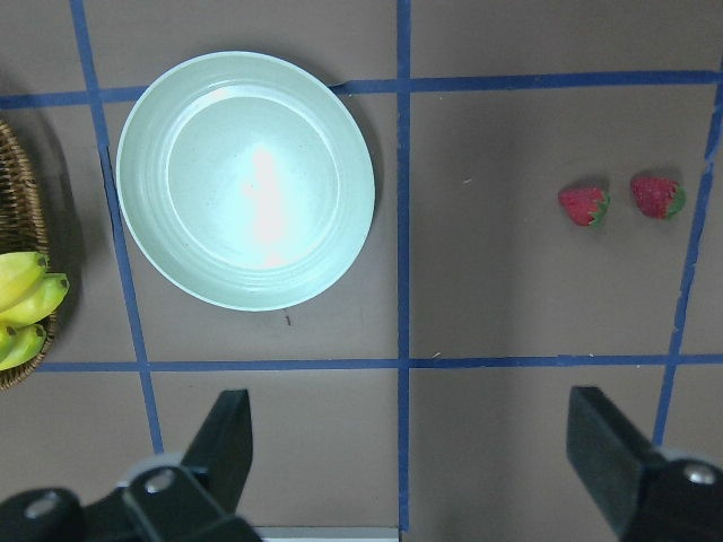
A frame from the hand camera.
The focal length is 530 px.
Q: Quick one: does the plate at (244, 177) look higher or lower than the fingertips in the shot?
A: higher
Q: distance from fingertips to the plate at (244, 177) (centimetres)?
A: 30 cm
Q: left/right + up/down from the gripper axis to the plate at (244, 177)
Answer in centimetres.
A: left by 12 cm, then up by 6 cm
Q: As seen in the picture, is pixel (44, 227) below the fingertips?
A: no
